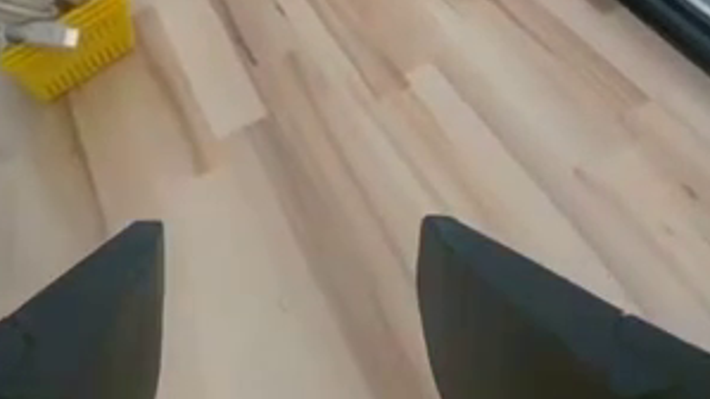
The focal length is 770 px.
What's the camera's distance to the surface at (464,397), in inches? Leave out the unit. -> 3.8
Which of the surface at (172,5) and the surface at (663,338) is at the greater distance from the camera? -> surface at (172,5)
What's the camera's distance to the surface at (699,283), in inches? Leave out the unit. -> 17.3
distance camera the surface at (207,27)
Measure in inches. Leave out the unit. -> 24.0
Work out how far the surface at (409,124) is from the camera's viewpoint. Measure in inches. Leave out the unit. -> 20.6
